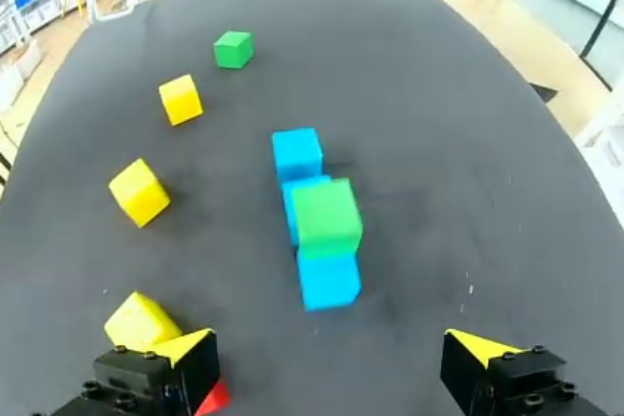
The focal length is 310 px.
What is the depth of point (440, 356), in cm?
17.1
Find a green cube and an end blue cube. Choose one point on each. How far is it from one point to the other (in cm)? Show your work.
Green cube: at (326, 210), depth ~ 14.5 cm
End blue cube: at (297, 148), depth ~ 20.2 cm
Gap across the image ~ 5.0 cm
Depth gap = 20.2 - 14.5 = 5.7 cm
Distance = sqrt(gap across the image**2 + depth gap**2) = sqrt(5.0**2 + 5.7**2) = 7.6 cm
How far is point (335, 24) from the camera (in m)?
0.340
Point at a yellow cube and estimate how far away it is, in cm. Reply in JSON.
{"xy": [136, 188], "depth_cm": 17.7}
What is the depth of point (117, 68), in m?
0.288
